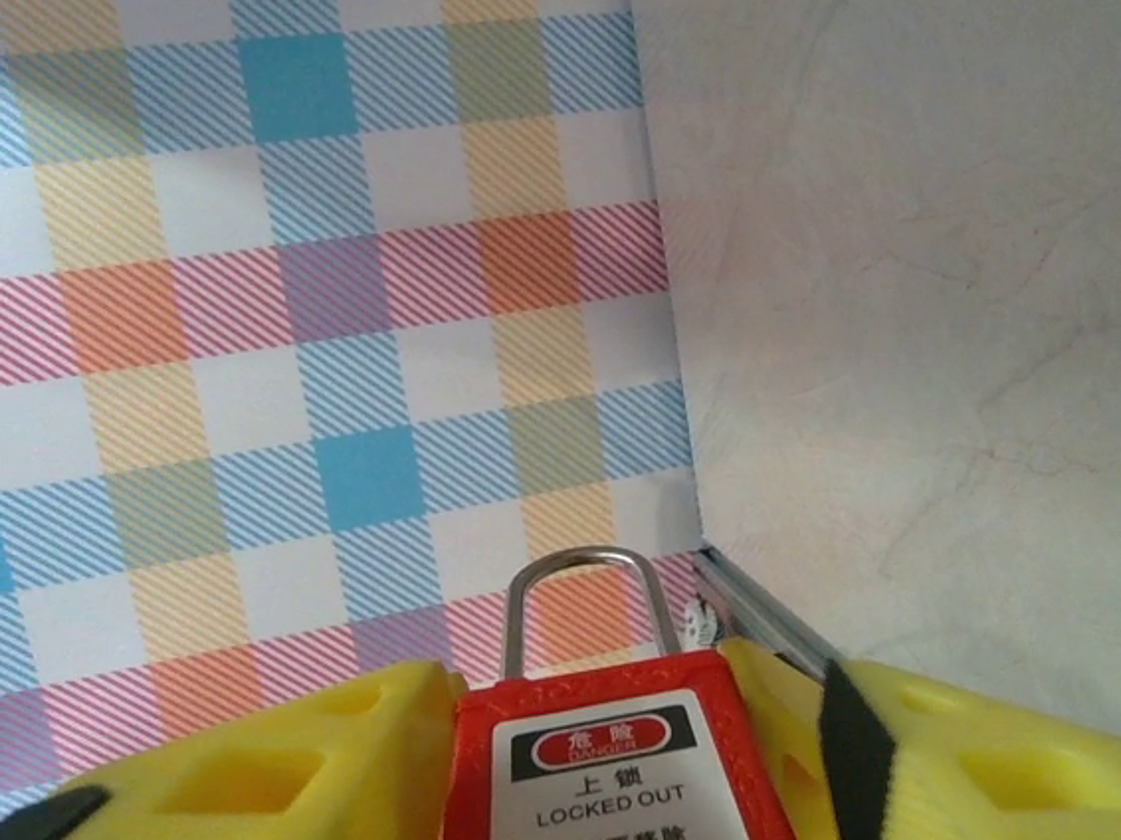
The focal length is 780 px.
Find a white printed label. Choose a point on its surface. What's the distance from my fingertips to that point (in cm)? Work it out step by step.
Where the fingertips would meet: at (636, 700), depth ~ 9.3 cm
White printed label: at (609, 791), depth ~ 9.4 cm
Forward = object depth - fingertip depth = 9.4 - 9.3 = 0.1 cm
Right of the fingertips ~ -0.3 cm
Down from the fingertips ~ 1.2 cm
Distance = sqrt(forward**2 + right**2 + down**2) = sqrt(0.1**2 + (-0.3)**2 + 1.2**2) = 1.2 cm
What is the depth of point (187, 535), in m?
0.681
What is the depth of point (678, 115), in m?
0.598
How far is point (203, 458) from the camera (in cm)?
67.8
